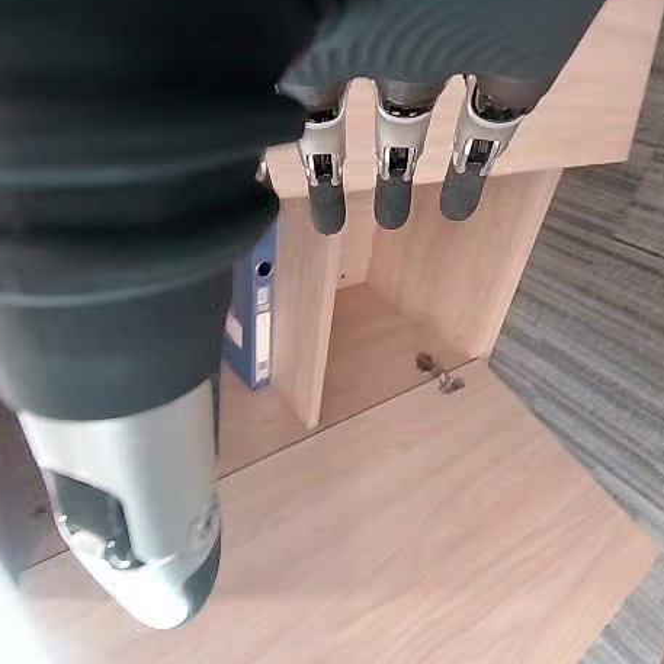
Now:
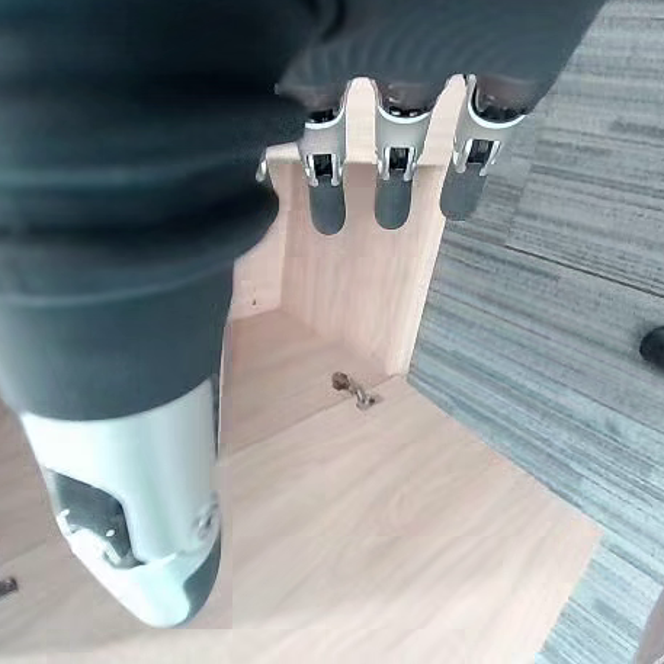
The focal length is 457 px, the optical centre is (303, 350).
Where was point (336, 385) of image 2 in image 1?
[420, 366]
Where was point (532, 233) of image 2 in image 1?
[647, 226]
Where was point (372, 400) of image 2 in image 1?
[454, 384]
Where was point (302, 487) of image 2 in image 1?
[384, 469]
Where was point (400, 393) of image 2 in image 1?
[482, 378]
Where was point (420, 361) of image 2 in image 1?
[506, 346]
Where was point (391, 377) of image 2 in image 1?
[473, 359]
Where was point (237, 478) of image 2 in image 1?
[325, 456]
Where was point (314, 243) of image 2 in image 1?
hidden
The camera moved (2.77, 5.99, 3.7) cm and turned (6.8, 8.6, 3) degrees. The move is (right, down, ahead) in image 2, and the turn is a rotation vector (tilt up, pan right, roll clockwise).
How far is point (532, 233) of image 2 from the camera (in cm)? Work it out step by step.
Match in image 1: (647, 226)
Lens distortion: small
Corrected for the turn = (647, 226) rotated by (-6.8, -8.6, -3) degrees = (538, 277)
Parallax in y = 277 - 233 = 44 px
Pixels from centre = 277 - 350 = -73 px
Depth = (focal length · move down - pixels from centre · move ahead) / parallax = (457 · 5.99 - (-73) · 3.7) / 44 = (2737.43 - (-270.1)) / 44 = 3007.53 / 44 = 68.4 cm
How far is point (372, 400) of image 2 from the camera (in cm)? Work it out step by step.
Match in image 1: (454, 384)
Lens distortion: small
Corrected for the turn = (454, 384) rotated by (-6.8, -8.6, -3) degrees = (385, 431)
Parallax in y = 431 - 400 = 31 px
Pixels from centre = 431 - 350 = 81 px
Depth = (focal length · move down - pixels from centre · move ahead) / parallax = (457 · 5.99 - 81 · 3.7) / 31 = (2737.43 - 299.7) / 31 = 2437.73 / 31 = 78.6 cm
